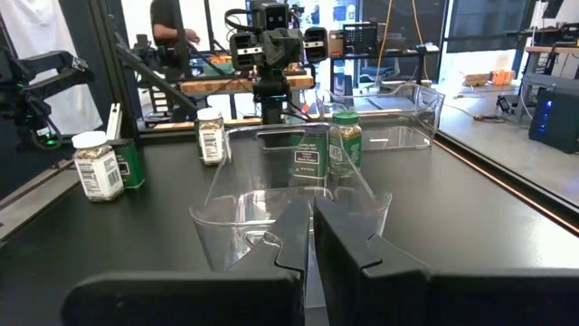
> The lid at (x=89, y=139) sits on which side of the fingers, left or right?
1. right
2. left
2. left
> Depth estimate for the green-lidded spice jar at (x=123, y=145), please.
1. 40.7 centimetres
2. 21.0 centimetres
3. 10.8 centimetres
1. 40.7 centimetres
> From the tips of the fingers, how far forward along the approach axis is the lid at (x=89, y=139)?
1. 26.5 centimetres
2. 56.3 centimetres
3. 5.9 centimetres
4. 12.5 centimetres
1. 26.5 centimetres
> left/right distance from the fingertips to the white-lidded jar at (x=95, y=158)
1. right by 25.8 centimetres
2. left by 25.8 centimetres
2. left by 25.8 centimetres
> Work out how far left or right the green-lidded spice jar at (x=123, y=145) is from the claw.
1. left by 24.1 centimetres
2. right by 24.1 centimetres
1. left by 24.1 centimetres
